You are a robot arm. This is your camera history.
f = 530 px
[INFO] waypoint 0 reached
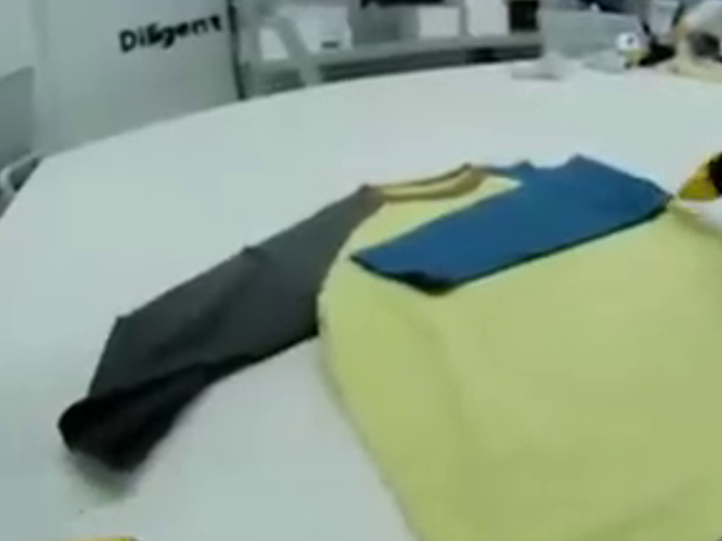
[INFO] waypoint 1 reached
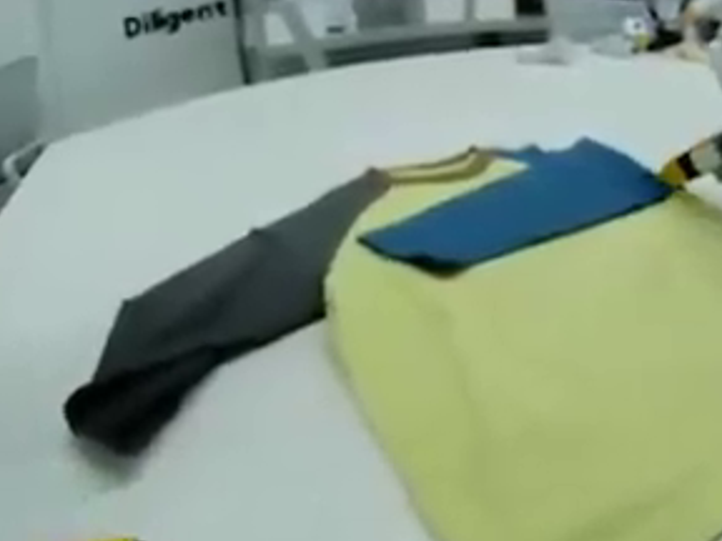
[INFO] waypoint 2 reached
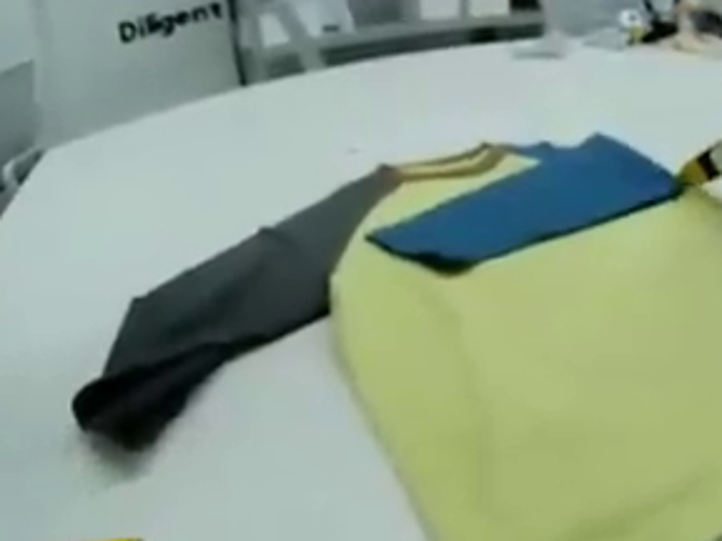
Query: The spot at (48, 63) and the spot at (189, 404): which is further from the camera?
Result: Probably the spot at (48, 63).
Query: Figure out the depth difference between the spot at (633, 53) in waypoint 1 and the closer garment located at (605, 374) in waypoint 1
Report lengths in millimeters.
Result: I'd say 913 millimeters.
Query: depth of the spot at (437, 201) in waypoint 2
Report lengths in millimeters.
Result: 446 millimeters.
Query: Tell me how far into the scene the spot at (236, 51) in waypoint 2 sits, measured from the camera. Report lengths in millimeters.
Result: It's roughly 2527 millimeters from the lens.
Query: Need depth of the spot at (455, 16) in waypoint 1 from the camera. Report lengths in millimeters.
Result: I'd say 2366 millimeters.
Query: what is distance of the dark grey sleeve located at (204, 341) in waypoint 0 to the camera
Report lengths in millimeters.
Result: Approximately 330 millimeters.
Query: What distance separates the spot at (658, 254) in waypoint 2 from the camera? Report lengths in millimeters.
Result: Somewhere near 338 millimeters.
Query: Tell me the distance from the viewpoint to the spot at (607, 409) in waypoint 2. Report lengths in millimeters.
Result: 231 millimeters.
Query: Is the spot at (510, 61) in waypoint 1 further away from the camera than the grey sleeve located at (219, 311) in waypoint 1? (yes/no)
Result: Yes.
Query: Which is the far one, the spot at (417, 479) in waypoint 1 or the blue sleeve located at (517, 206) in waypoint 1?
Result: The blue sleeve located at (517, 206) in waypoint 1 is further away.
